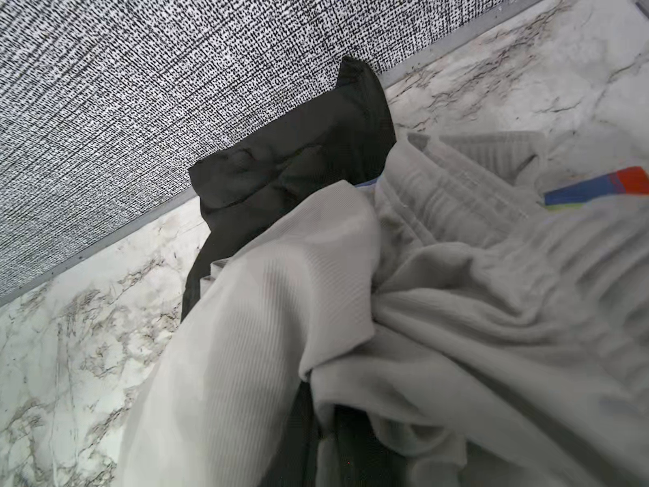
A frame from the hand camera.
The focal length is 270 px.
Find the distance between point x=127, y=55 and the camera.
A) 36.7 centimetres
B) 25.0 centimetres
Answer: B
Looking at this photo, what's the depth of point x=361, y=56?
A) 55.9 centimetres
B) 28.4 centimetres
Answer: B
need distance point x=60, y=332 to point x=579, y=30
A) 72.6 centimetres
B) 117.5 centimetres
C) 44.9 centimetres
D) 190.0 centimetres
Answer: A
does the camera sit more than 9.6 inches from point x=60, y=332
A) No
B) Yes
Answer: B
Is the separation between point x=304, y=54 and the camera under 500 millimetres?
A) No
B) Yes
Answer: B
